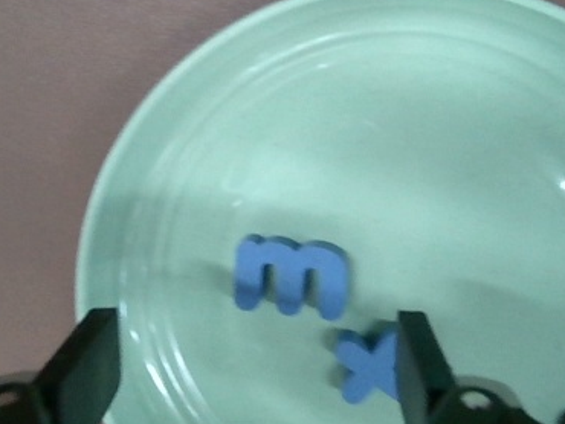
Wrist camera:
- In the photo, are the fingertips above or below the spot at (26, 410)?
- above
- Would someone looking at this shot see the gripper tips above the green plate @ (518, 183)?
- no
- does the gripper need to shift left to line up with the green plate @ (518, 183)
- no
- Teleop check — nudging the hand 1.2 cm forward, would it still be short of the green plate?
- yes
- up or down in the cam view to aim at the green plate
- up
